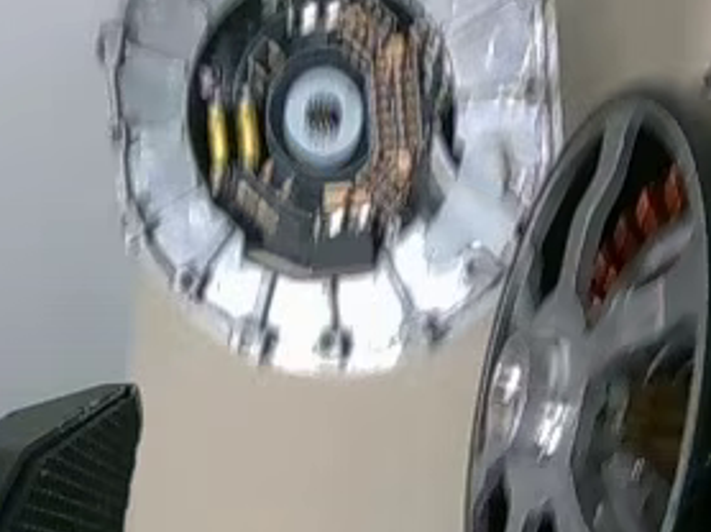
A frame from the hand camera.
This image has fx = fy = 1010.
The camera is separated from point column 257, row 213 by 18.5 cm.
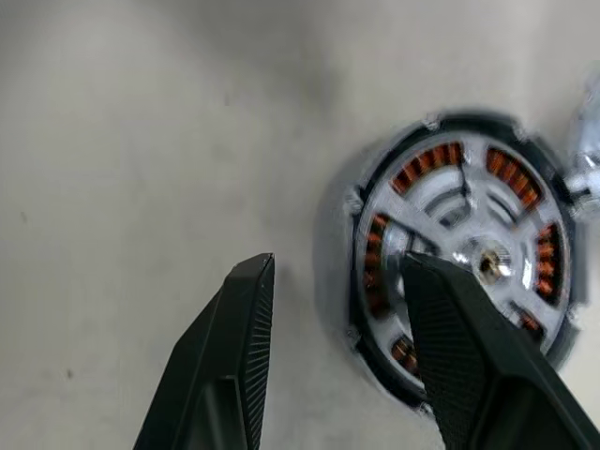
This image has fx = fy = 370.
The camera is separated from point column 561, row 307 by 11.2 cm.
